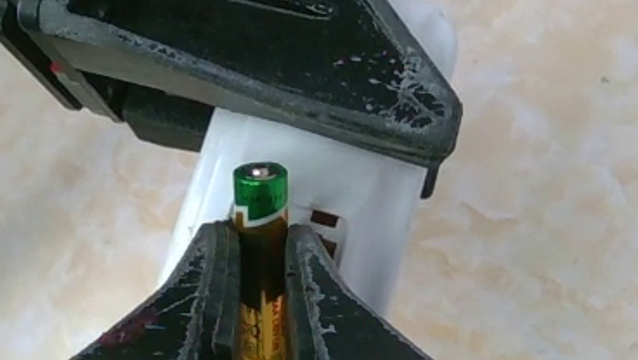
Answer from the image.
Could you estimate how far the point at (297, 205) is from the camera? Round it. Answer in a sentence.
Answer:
That's 15cm.
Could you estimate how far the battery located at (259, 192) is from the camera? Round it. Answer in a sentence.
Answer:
That's 14cm.
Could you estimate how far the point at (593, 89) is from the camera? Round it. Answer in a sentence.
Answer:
That's 37cm.
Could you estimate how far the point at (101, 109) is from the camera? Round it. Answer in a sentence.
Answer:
That's 19cm.
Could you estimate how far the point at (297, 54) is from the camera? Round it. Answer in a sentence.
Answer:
That's 15cm.
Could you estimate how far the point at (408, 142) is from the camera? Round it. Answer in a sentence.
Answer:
That's 15cm.
